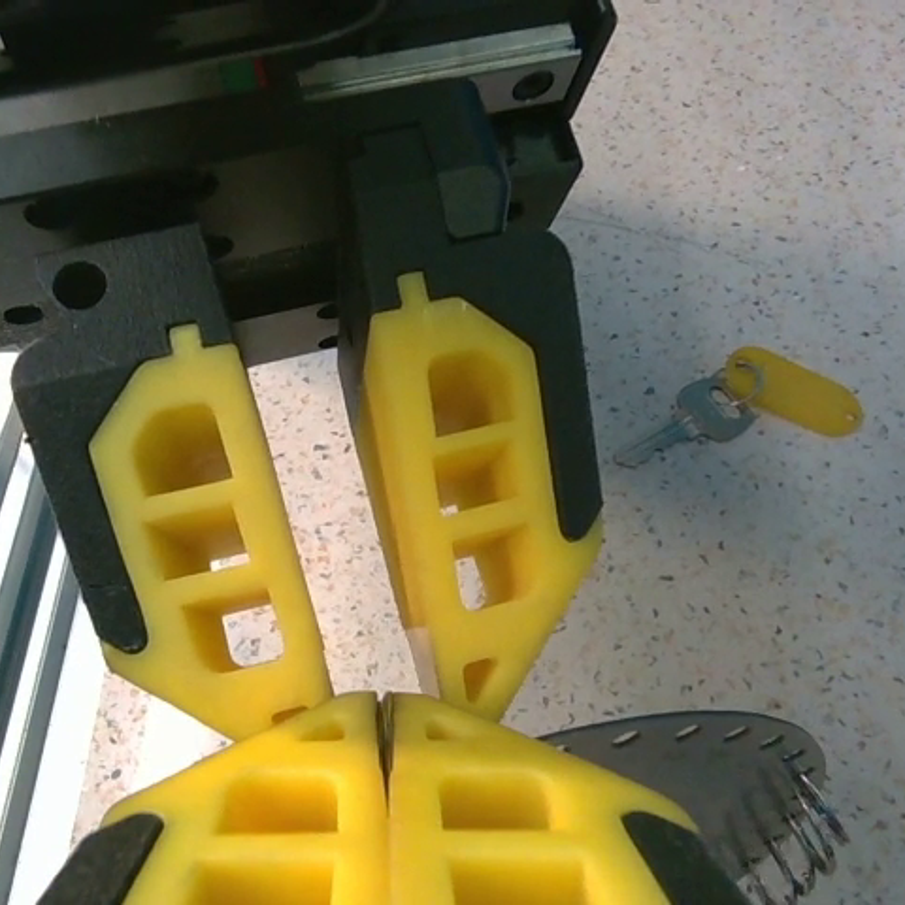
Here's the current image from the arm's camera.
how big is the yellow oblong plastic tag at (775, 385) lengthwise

The span of the yellow oblong plastic tag at (775, 385) along its longest direction is 4.9 cm.

